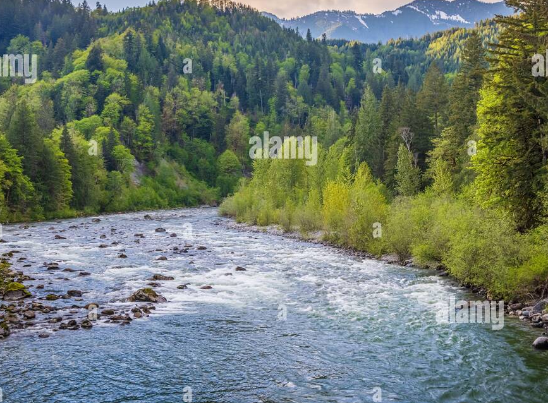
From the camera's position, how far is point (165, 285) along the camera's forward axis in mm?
27114

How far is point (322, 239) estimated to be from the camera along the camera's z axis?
48179 millimetres

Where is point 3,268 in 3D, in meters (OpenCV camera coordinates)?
(-15.12, 3.73, 27.92)

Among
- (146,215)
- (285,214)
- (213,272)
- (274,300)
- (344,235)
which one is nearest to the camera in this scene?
(274,300)

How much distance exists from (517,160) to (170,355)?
70.6ft

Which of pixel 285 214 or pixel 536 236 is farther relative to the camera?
pixel 285 214

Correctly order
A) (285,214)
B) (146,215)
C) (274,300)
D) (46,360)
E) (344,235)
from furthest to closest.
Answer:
1. (146,215)
2. (285,214)
3. (344,235)
4. (274,300)
5. (46,360)

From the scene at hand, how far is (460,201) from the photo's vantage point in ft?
117

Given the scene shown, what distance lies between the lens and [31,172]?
237 feet

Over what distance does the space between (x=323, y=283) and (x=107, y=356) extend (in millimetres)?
14454

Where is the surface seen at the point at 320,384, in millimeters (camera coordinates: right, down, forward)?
(1250, 4939, 13457)

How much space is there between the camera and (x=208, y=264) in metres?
34.3

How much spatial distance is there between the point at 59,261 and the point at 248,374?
24.4 m

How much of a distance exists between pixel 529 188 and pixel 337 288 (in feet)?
40.1

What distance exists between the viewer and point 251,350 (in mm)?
16521

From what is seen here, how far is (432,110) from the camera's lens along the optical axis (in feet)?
228

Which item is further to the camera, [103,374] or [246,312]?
[246,312]

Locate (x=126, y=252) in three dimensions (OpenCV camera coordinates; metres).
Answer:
(-11.80, 4.02, 39.62)

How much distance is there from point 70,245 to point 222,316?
2739 cm

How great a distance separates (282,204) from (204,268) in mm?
33557

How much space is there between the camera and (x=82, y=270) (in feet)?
99.6

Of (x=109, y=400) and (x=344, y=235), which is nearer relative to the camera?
(x=109, y=400)

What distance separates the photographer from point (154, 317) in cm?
2060
